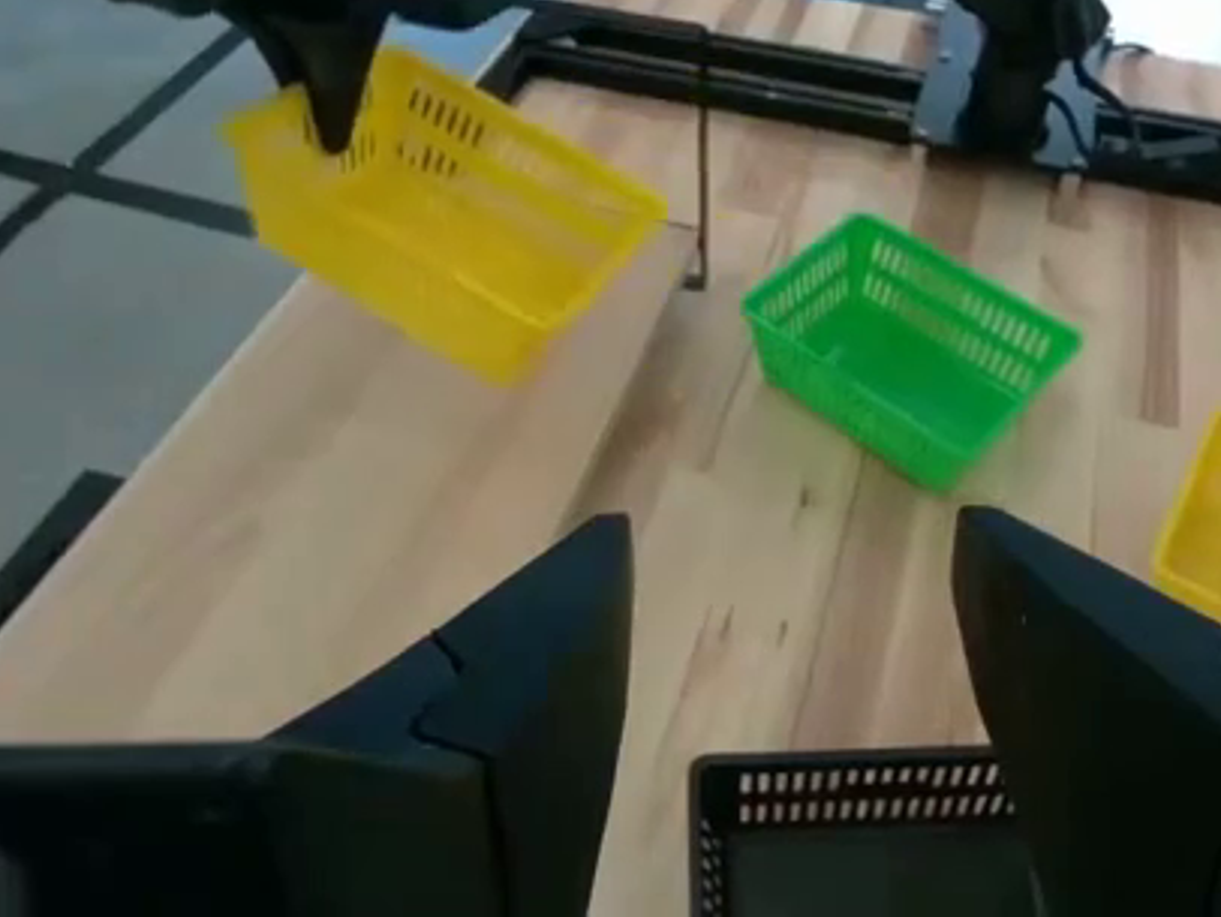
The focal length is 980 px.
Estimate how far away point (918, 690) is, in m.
0.446
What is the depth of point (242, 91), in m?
2.267
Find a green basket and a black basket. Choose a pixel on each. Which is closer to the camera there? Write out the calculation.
Green basket: at (903, 344), depth ≈ 58.5 cm
Black basket: at (834, 831), depth ≈ 40.4 cm
Comparison: 40.4 < 58.5
Closer: black basket
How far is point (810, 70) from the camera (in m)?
0.761
